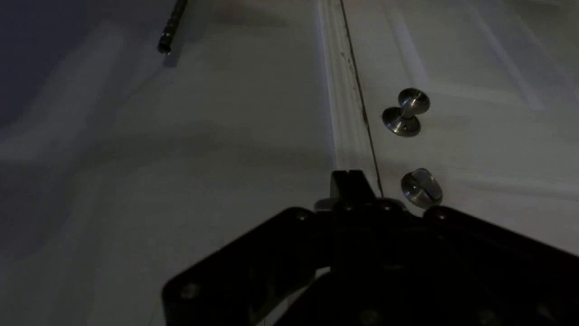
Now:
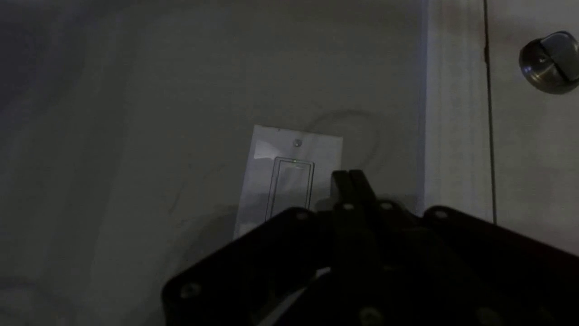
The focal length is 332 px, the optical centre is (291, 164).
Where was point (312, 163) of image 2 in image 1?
hidden
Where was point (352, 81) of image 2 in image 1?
hidden
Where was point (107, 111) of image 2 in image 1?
[90, 245]
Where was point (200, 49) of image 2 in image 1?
[170, 190]
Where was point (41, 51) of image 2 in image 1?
[31, 199]
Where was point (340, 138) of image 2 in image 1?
hidden
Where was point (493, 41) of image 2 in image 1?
[382, 175]
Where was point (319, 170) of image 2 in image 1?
hidden
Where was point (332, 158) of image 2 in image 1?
hidden
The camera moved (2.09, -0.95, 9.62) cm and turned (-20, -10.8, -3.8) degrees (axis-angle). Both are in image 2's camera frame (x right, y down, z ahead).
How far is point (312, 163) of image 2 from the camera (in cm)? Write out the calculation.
In image 1: hidden, so can't triangulate
Depth ≈ 28.3 cm
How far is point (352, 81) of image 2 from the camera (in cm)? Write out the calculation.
In image 1: hidden, so can't triangulate
Depth ≈ 31.4 cm
